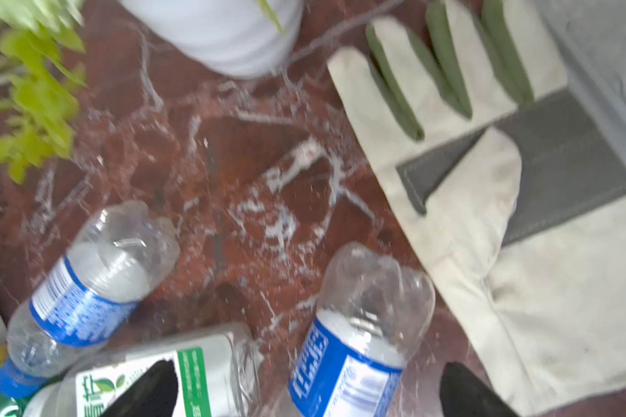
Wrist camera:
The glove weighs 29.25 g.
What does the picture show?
A cream, grey and green glove lies on a reddish-brown marbled surface with clear plastic bottles, a white pot and some green leaves.
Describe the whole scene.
The camera looks down at a reddish-brown marbled surface with pale veins. Clear plastic bottles, some with blue and white labels, lie along the left and bottom, while a cream glove with grey and green parts lies on the right. A white ridged pot and bright green leaves are at the top, and two dark gripper tips show at the bottom edge.
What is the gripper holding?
Nothing that can be seen.
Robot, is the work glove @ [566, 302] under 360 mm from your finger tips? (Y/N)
Y.
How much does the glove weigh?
The glove weighs 29.25 g.
